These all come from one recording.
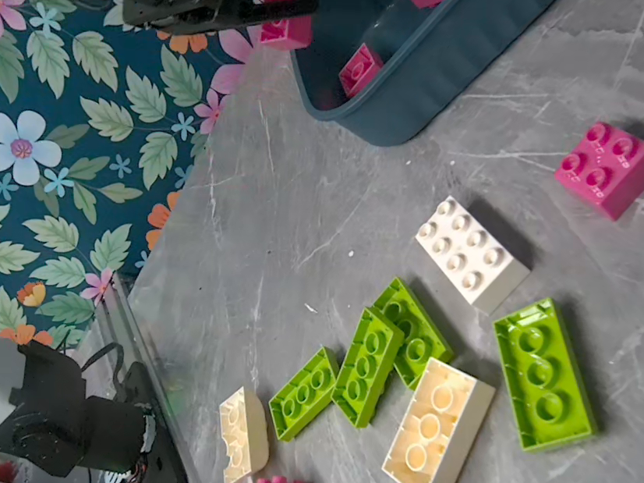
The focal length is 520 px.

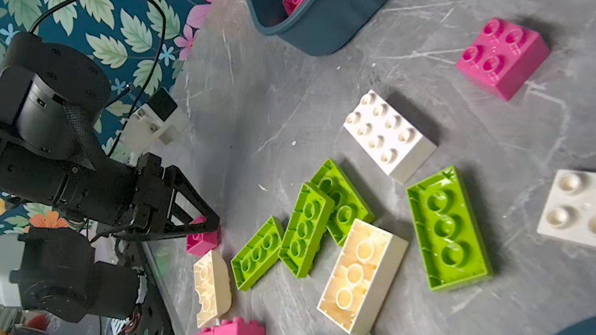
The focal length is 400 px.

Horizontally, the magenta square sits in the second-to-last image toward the right.
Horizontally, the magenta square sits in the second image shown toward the right.
